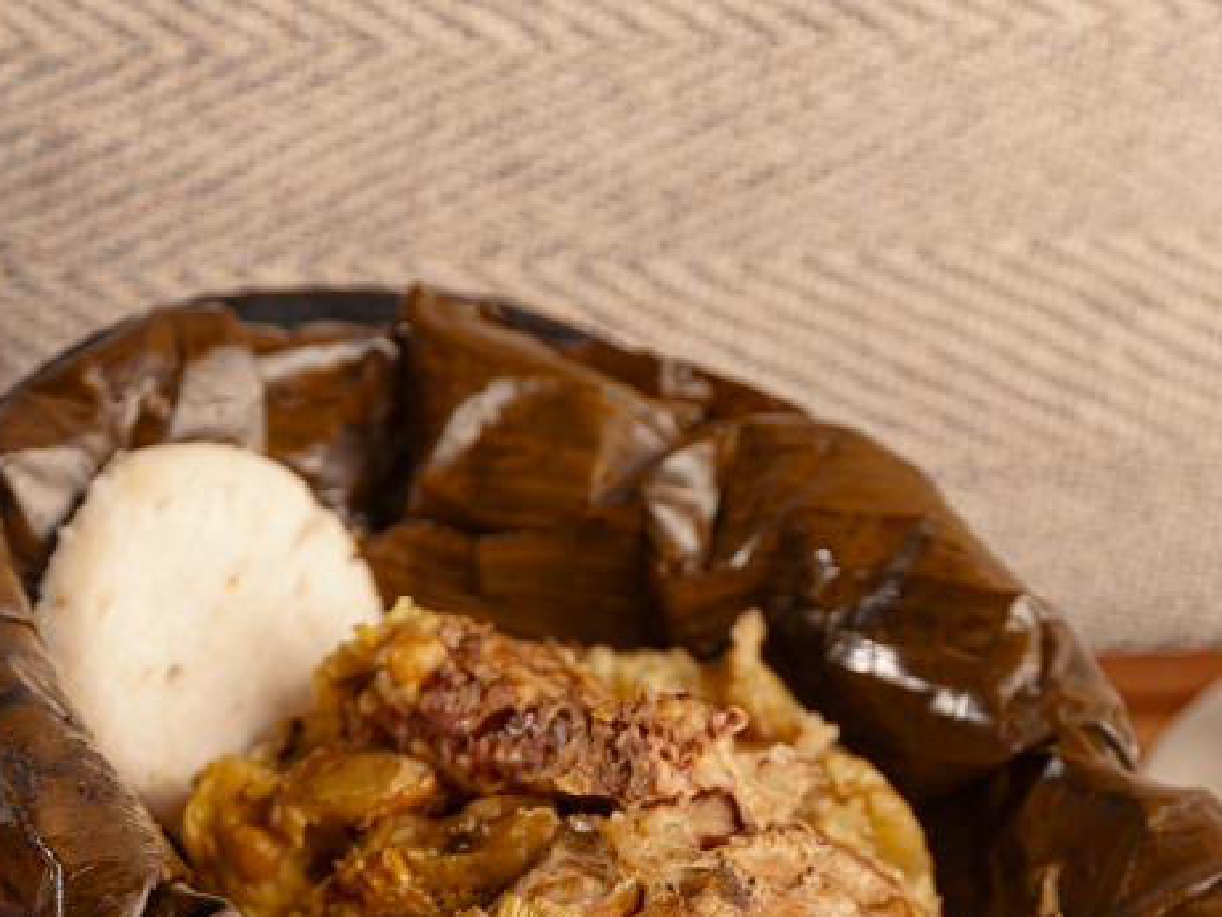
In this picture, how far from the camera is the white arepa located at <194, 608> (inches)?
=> 20 inches
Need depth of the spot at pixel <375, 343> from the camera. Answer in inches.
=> 21 inches
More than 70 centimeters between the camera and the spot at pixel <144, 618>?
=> nope
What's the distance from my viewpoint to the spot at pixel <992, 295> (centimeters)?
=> 63 centimeters
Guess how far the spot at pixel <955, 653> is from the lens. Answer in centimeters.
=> 50 centimeters
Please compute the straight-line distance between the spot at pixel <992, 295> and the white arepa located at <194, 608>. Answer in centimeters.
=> 21 centimeters
